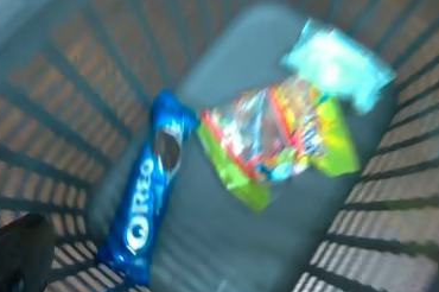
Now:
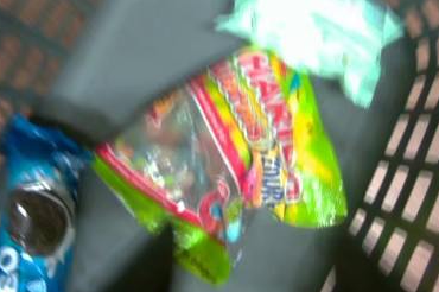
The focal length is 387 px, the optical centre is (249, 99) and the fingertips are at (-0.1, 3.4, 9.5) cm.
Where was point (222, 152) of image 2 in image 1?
[277, 122]
